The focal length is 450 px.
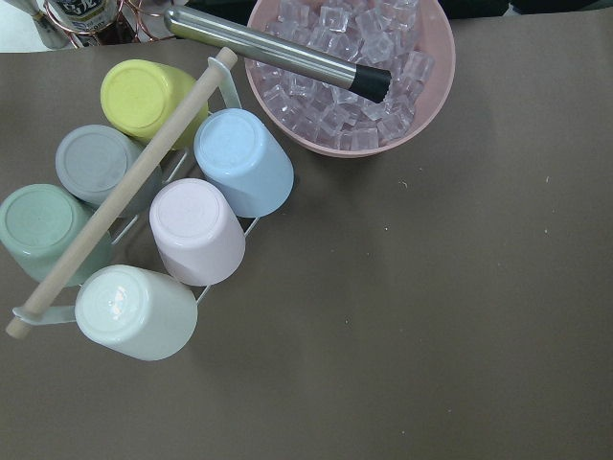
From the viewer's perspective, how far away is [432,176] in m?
0.504

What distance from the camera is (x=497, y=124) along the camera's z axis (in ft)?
1.691

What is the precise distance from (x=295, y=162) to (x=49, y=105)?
280mm

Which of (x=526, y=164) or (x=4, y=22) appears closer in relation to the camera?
(x=526, y=164)

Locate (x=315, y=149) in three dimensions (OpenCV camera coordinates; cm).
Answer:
(0.8, -7.8, 41.8)

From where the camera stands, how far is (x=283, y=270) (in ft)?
1.585

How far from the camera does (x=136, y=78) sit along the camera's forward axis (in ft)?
1.090

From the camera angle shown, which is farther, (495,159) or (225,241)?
(495,159)

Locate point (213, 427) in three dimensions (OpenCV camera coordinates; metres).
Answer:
(-0.097, 0.201, 0.459)

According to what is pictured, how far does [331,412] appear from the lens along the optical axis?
46.7cm

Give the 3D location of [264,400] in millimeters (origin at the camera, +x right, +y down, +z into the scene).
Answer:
(-44, 175, 465)

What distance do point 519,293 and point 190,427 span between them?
0.381m

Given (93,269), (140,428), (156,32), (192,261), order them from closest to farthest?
(192,261) → (93,269) → (140,428) → (156,32)

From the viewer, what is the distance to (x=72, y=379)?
1.505ft

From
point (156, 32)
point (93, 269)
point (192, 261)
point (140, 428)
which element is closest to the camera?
point (192, 261)

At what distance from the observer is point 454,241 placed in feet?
1.628

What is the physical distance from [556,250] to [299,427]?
0.344 metres

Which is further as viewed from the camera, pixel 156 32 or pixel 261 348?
pixel 156 32

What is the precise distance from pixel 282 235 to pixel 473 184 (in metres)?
0.224

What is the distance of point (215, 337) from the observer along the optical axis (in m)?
0.471

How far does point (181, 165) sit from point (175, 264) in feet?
0.561

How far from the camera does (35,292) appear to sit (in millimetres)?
300

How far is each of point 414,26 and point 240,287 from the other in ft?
1.075
